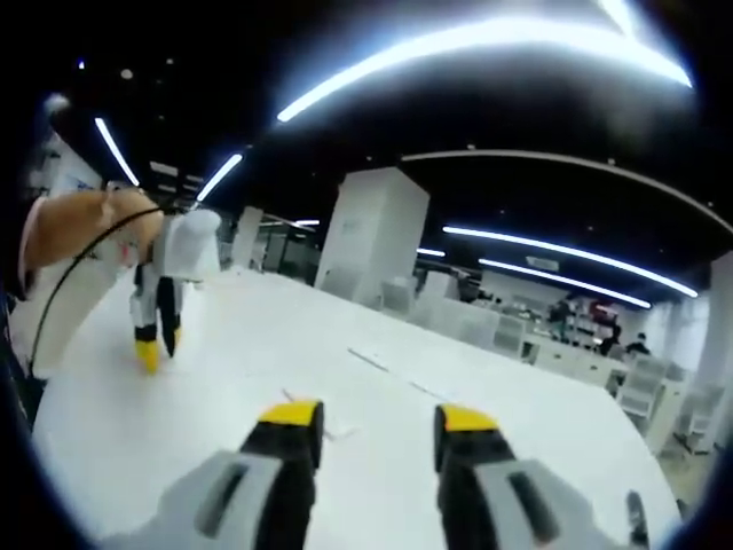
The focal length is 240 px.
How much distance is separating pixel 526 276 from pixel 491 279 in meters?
0.72

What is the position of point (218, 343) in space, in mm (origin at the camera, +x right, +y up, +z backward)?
(-270, -92, -344)

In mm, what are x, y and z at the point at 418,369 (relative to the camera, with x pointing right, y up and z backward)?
(93, -170, -491)

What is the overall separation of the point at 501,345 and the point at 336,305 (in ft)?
4.66

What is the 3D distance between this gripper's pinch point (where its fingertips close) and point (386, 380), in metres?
0.29

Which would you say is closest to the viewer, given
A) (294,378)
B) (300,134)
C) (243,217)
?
(294,378)

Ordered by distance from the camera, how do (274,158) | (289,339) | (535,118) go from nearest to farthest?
(289,339), (535,118), (274,158)

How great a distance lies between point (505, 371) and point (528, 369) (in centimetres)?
16.1

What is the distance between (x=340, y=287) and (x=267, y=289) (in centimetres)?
227.5

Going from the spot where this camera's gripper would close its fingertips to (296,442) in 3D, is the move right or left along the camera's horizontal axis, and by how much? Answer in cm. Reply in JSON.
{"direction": "left", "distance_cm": 3.9}

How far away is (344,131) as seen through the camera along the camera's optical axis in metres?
2.69

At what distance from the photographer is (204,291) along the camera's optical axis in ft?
2.11

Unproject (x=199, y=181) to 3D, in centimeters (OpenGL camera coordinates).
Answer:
(-413.6, 256.2, -414.5)

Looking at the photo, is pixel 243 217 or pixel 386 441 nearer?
pixel 386 441

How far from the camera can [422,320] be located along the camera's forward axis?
4.349 feet

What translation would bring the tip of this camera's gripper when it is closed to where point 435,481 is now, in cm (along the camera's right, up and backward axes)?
(4.6, -12.7, -4.2)

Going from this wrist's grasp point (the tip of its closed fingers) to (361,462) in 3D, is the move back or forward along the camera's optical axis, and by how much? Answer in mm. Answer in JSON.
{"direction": "forward", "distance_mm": 58}

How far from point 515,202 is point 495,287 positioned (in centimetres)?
176.8

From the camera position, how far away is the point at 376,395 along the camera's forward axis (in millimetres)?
335

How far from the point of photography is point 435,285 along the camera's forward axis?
2.83 metres

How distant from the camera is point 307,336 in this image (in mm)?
531

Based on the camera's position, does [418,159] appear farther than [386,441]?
Yes

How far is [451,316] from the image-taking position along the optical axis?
1.20 metres

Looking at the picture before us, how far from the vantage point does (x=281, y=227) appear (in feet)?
16.11

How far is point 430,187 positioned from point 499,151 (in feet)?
5.65

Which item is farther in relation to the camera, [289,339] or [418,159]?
[418,159]

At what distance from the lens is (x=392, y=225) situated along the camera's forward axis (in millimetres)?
3332
